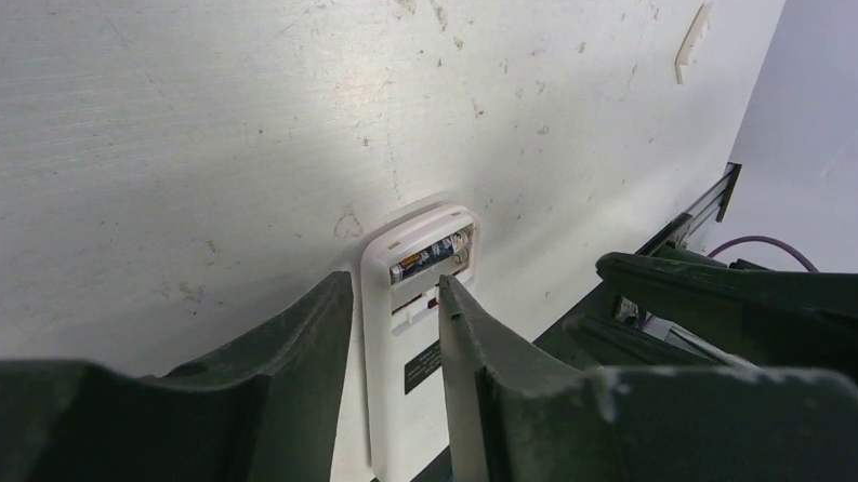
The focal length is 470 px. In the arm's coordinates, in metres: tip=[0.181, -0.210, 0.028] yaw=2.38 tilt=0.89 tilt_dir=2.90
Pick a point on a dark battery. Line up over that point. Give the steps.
Dark battery: pixel (427, 257)
Spot straight below the gripper: (366, 265)
Offset right in the image ~ 0.025 m
Offset up in the image ~ -0.006 m
Image right, in the arm's axes = (cos(yaw), sin(yaw)) = (cos(2.38), sin(2.38)) = (-0.724, 0.690)
Image up, in the arm's axes = (-sin(yaw), cos(yaw)) = (-0.690, -0.724)
Move = offset right * image right + offset up * image up = 0.025 * (-0.724, 0.690) + (-0.006) * (-0.690, -0.724) = (-0.014, 0.022) m
Target = tip + move = (0.181, -0.210) + (-0.014, 0.022) = (0.167, -0.188) m
Distance to move = sqrt((-0.014)**2 + 0.022**2) = 0.026 m
Lined up before moving (within 0.02 m)? 0.026 >= 0.02, so no
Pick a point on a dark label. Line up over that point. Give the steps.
Dark label: pixel (424, 363)
Spot straight below the gripper: (366, 265)
Offset right in the image ~ 0.020 m
Offset up in the image ~ -0.053 m
Image right, in the arm's axes = (cos(yaw), sin(yaw)) = (cos(2.38), sin(2.38)) = (-0.724, 0.690)
Image up, in the arm's axes = (-sin(yaw), cos(yaw)) = (-0.690, -0.724)
Move = offset right * image right + offset up * image up = 0.020 * (-0.724, 0.690) + (-0.053) * (-0.690, -0.724) = (0.022, 0.052) m
Target = tip + move = (0.181, -0.210) + (0.022, 0.052) = (0.203, -0.158) m
Distance to move = sqrt(0.022**2 + 0.052**2) = 0.056 m
Lined up before moving (within 0.02 m)? 0.056 >= 0.02, so no
